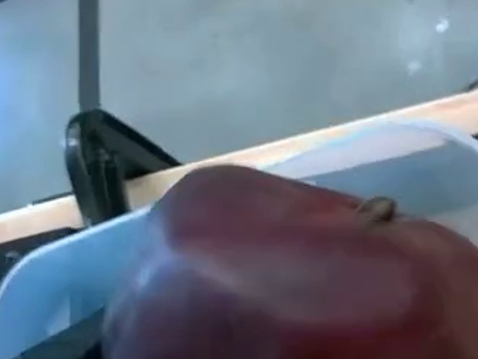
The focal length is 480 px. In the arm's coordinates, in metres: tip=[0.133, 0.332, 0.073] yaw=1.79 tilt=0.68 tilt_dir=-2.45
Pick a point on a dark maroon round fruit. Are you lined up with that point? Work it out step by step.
Dark maroon round fruit: pixel (307, 330)
Spot straight below the gripper: (281, 315)
Error right in the image ≈ 0.015 m
Error up in the image ≈ -0.005 m
Image right, in the arm's axes = (cos(yaw), sin(yaw)) = (cos(1.79), sin(1.79)) = (-0.217, 0.976)
Image up, in the arm's axes = (-sin(yaw), cos(yaw)) = (-0.976, -0.217)
Move = error right * image right + error up * image up = 0.015 * (-0.217, 0.976) + (-0.005) * (-0.976, -0.217) = (0.002, 0.016) m
Target = tip + move = (0.133, 0.332) + (0.002, 0.016) = (0.135, 0.348) m
Length of the move = sqrt(0.002^2 + 0.016^2) = 0.016 m
Lined up (within 0.02 m)? 0.016 < 0.02, so yes
